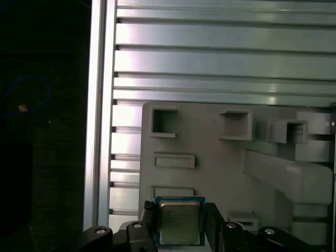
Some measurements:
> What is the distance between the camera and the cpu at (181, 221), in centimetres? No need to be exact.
~15 cm.
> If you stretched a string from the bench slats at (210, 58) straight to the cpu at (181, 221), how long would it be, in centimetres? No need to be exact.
~23 cm.
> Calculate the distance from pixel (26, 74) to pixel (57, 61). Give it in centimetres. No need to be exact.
~19 cm.
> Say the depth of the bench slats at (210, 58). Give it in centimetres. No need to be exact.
~30 cm.
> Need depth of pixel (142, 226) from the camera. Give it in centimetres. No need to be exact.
~10 cm.
